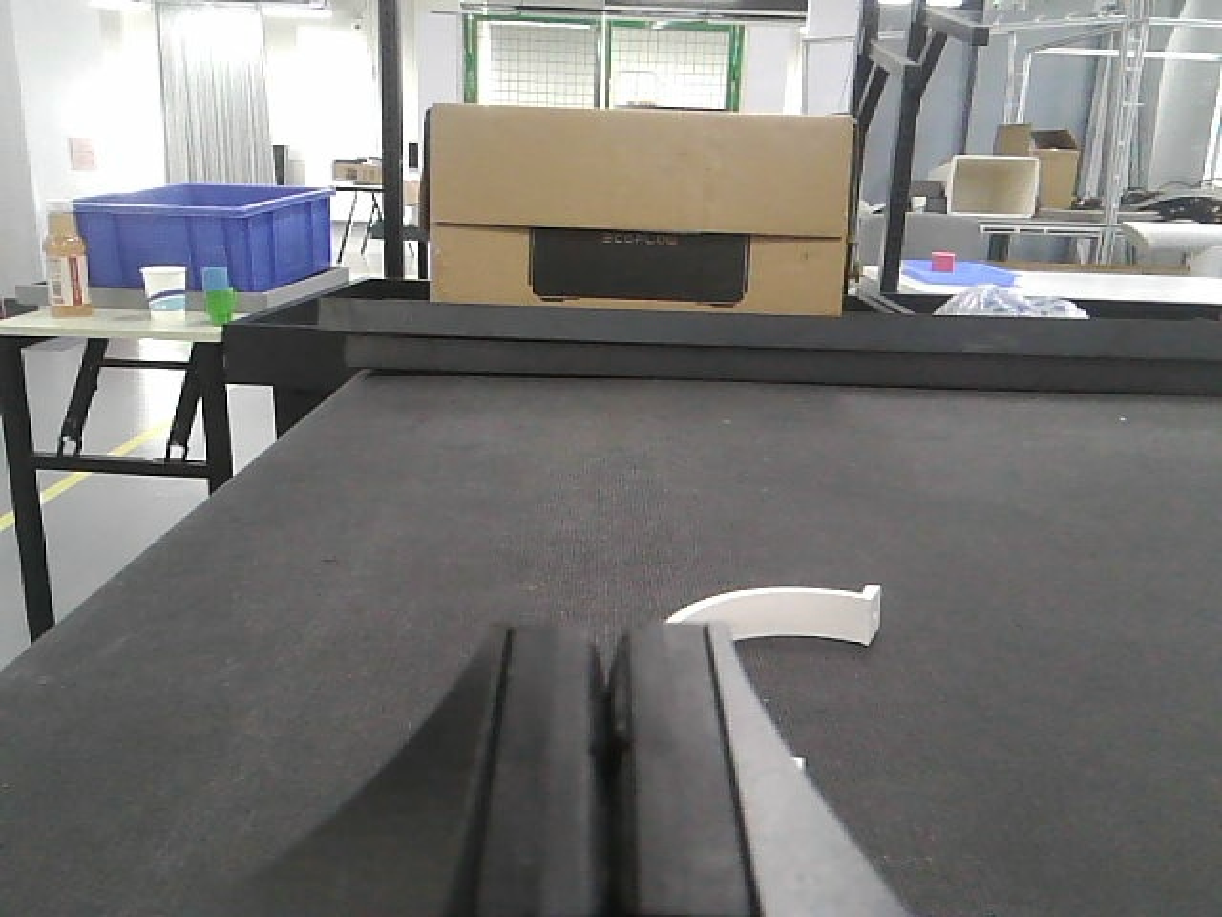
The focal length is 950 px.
Operator: For someone facing the lens head-on, which arm, right or left, could reach the blue bin at (x=256, y=230) without crossing their body?
Robot: right
Operator: Is the bottle at (x=62, y=247) closest to the right or left edge of the photo?
Robot: left
